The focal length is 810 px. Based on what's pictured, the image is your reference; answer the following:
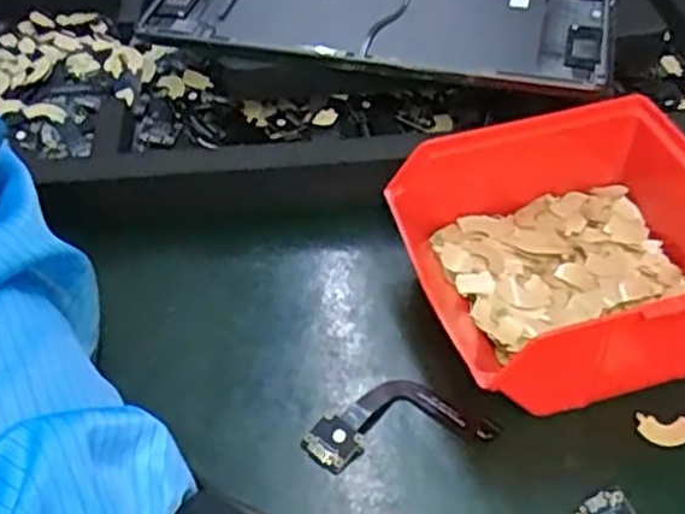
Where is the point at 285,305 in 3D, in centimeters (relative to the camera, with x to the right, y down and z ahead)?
(-2.7, 2.3, 38.9)

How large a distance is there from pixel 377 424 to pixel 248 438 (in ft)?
0.177

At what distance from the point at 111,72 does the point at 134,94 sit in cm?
2.6

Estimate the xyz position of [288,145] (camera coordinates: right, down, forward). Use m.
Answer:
(-0.029, -0.060, 0.430)

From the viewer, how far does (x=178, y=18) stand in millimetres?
463

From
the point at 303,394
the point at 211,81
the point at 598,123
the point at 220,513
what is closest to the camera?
the point at 220,513

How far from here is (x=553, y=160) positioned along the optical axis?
0.397 m

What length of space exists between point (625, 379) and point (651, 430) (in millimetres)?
23

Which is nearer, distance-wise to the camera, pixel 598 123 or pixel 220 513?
pixel 220 513

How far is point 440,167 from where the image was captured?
0.380 m

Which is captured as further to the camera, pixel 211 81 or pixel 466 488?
pixel 211 81

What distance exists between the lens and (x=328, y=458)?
0.331 metres

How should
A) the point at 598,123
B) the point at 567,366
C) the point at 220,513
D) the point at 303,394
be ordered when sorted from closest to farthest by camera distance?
the point at 220,513 < the point at 567,366 < the point at 303,394 < the point at 598,123

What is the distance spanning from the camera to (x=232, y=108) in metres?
0.470

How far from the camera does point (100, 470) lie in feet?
0.827

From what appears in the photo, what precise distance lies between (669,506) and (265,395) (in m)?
0.167

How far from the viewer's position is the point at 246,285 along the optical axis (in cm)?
40.4

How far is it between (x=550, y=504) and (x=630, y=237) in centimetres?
14.3

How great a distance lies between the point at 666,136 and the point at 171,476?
10.50 inches

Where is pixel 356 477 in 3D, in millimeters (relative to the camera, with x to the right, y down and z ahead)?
(6, 89, 327)

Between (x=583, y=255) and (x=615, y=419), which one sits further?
(x=583, y=255)

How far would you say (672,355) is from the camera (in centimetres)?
32.7

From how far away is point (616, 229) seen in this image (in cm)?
39.5
